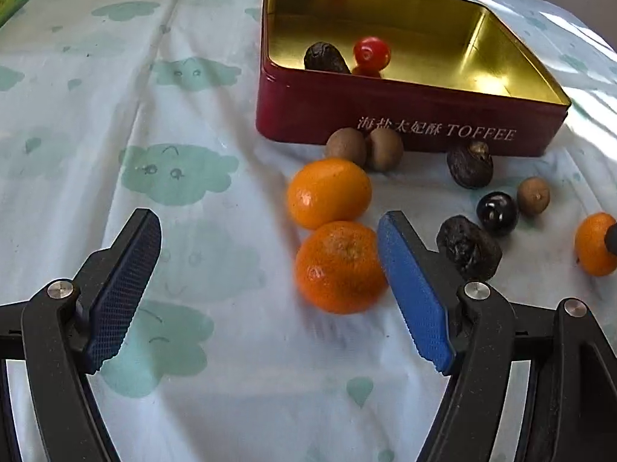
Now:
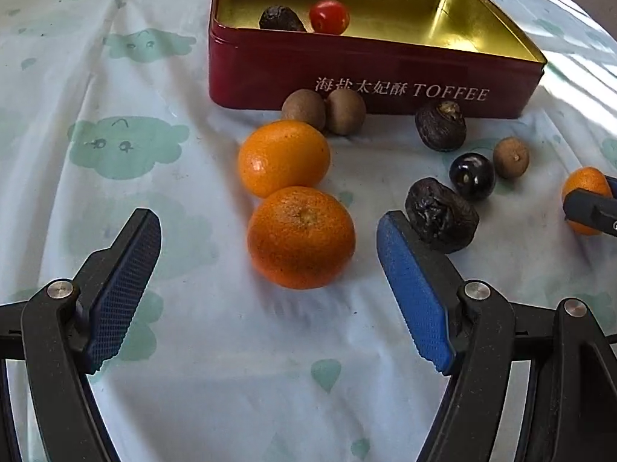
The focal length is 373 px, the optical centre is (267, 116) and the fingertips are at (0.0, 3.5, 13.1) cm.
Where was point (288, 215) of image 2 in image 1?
[336, 248]
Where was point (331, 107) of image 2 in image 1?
[372, 145]
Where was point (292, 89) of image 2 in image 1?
[336, 127]
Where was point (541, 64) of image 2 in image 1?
[565, 106]
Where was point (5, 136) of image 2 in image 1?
[53, 156]
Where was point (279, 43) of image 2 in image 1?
[327, 84]
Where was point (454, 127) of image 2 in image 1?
[482, 166]
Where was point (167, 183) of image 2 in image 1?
[218, 212]
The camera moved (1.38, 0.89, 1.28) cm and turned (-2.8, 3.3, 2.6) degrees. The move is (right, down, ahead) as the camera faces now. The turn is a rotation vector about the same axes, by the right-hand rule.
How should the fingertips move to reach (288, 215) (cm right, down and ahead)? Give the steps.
Match in image 1: (336, 248)
Lens distortion: too large to triangulate
Estimated depth ≈ 13.1 cm
Right of the camera = (x - centre x) · depth / focal length = (288 - 267) · 13.1 / 373 = 0.7 cm
Down from the camera = (y - centre y) · depth / focal length = (215 - 116) · 13.1 / 373 = 3.5 cm
From the fingertips = (right, down, depth) - fingertips = (0.7, 3.5, 13.1) - (0.0, 3.5, 13.1) = (0.7, 0.0, 0.0) cm
Between the fingers? yes
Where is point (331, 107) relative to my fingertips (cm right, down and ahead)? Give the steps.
Match in image 1: (372, 145)
Lens distortion: too large to triangulate
Estimated depth ≈ 19.7 cm
Right of the camera = (x - centre x) · depth / focal length = (331 - 267) · 19.7 / 373 = 3.4 cm
Down from the camera = (y - centre y) · depth / focal length = (107 - 116) · 19.7 / 373 = -0.5 cm
From the fingertips = (right, down, depth) - fingertips = (3.4, -0.5, 19.7) - (0.0, 3.5, 13.1) = (3.4, -4.0, 6.6) cm
Between the fingers? no
